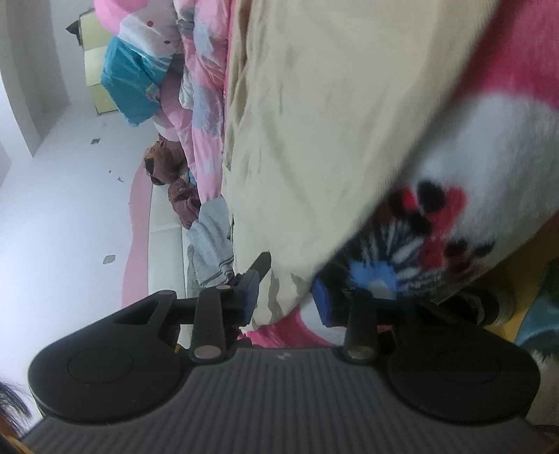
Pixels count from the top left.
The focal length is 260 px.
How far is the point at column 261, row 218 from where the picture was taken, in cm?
The depth is 27.7 cm.

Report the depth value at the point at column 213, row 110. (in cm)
I'd say 72.8 cm.

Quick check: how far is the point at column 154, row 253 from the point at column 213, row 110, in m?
Just about 0.861 m.

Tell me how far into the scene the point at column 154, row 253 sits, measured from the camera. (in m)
I'd say 1.245 m.

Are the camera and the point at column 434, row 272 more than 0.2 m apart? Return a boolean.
False

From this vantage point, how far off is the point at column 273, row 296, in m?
0.264 m or so.

